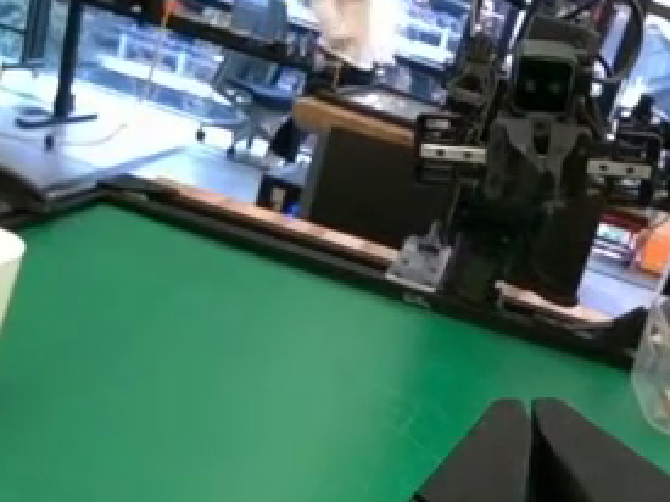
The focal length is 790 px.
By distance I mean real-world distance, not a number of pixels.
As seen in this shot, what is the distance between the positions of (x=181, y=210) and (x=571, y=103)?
41.3 centimetres

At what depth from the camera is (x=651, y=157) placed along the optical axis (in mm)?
571

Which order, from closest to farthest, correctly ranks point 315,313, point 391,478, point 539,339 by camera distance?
point 391,478 → point 315,313 → point 539,339

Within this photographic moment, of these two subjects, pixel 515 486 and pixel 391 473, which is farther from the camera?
pixel 391 473

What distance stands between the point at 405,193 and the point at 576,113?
1.414 m

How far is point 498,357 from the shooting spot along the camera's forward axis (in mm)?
683

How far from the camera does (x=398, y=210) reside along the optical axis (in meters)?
2.007

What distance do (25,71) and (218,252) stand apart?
4873mm

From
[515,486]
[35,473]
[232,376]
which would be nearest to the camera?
[515,486]

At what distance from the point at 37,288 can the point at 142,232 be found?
0.603ft

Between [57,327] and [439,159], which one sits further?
[439,159]

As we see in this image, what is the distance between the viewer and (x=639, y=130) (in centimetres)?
58.3

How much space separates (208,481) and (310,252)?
410 mm

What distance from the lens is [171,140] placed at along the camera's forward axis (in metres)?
4.981

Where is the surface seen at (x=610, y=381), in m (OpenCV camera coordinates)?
(0.253, 0.119, 0.692)

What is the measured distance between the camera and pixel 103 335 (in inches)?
21.36

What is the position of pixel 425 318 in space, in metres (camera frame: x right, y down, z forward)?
(0.086, 0.063, 0.738)

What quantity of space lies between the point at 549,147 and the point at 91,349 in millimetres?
336

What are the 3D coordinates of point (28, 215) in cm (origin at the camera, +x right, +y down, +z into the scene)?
(-25.0, -2.8, 70.2)

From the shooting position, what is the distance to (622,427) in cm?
60.0

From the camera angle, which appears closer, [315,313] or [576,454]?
[576,454]

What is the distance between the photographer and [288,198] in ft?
9.453

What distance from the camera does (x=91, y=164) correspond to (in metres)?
4.142
